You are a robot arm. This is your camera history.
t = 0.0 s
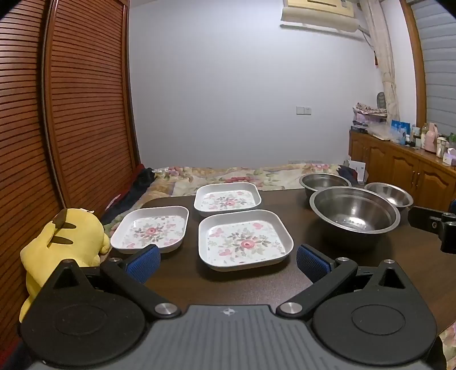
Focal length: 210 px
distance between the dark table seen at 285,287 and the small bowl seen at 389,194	410 mm
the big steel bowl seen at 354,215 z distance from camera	394 mm
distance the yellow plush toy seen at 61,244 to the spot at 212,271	580 mm
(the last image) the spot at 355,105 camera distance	2009 mm
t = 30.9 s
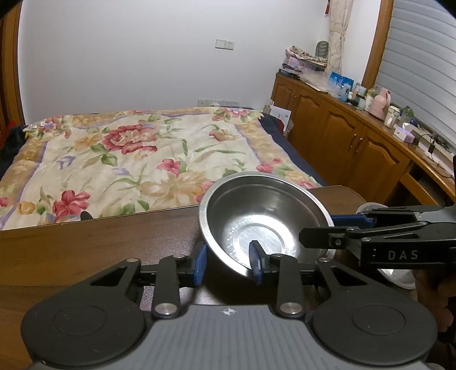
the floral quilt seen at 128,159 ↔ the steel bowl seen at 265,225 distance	696 mm
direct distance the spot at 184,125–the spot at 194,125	51 mm
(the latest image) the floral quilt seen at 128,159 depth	739 mm
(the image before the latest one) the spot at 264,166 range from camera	2375 mm
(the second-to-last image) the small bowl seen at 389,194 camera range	445 mm
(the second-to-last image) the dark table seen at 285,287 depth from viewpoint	265 mm
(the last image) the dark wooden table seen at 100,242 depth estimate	183 mm
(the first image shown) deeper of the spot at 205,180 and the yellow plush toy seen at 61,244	The spot at 205,180
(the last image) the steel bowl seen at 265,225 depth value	220 mm
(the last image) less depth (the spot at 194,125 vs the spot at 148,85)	The spot at 194,125
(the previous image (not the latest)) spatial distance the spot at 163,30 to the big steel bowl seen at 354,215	2547 mm
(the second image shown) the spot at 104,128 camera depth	897 mm
